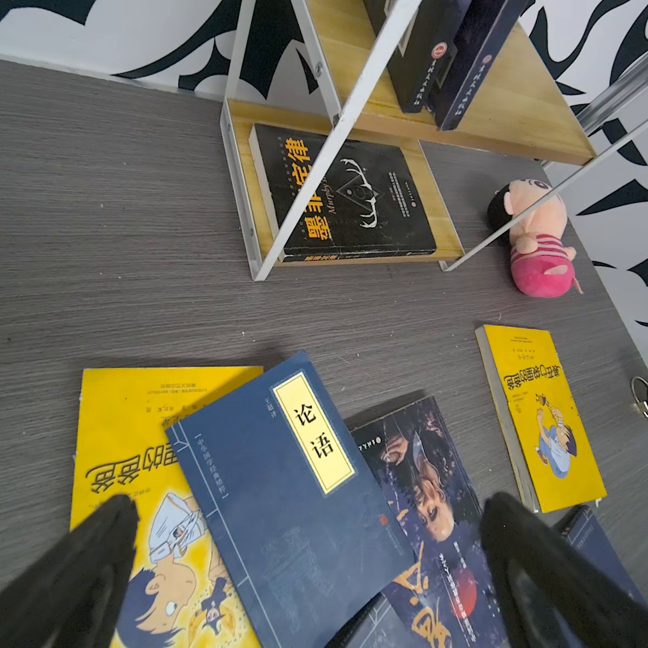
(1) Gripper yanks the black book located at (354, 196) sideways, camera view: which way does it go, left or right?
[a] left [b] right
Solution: a
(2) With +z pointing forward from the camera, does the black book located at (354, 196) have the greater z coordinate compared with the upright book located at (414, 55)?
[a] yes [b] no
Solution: a
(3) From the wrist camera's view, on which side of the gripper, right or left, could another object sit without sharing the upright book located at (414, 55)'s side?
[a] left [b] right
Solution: a
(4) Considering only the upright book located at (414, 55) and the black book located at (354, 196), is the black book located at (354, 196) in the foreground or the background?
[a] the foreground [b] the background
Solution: b
